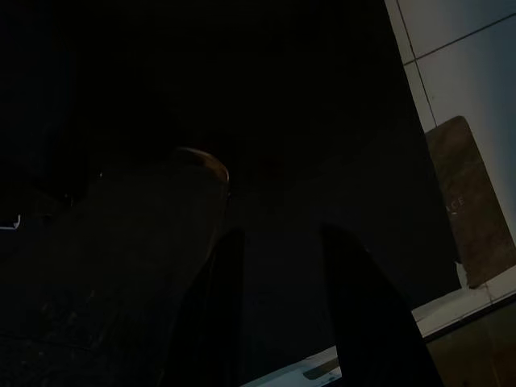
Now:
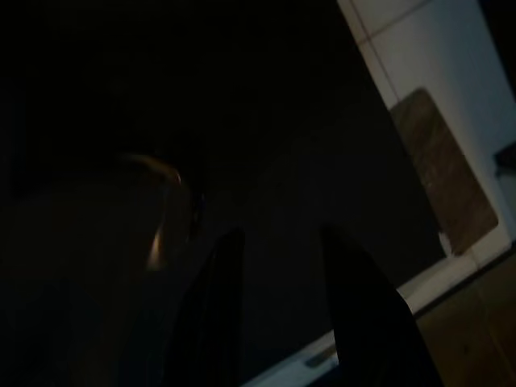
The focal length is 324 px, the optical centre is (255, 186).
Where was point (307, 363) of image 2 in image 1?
[305, 374]
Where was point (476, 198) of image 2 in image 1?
[500, 234]
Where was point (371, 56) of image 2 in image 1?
[415, 77]
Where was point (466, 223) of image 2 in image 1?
[485, 257]
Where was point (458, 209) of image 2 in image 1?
[479, 241]
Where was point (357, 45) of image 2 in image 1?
[403, 65]
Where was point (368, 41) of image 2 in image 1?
[415, 63]
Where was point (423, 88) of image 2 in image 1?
[462, 117]
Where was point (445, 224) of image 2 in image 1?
[464, 255]
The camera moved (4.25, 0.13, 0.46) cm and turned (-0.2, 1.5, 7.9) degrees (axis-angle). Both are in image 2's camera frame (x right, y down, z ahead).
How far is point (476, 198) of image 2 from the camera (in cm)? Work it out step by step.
Same point in image 1: (500, 234)
Lens distortion: small
With the camera's turn undone = (500, 234) rotated by (0.2, -1.5, -7.9) degrees = (491, 199)
Shift in x = 491 - 476 = 15 px
Pixels from centre = 491 - 255 = 236 px
Depth = (focal length * move right - pixels from centre * move ahead) / shift = (324 * 4.25 - 236 * 0.46) / 15 = (1377 - 108.56) / 15 = 1268.44 / 15 = 84.6 cm
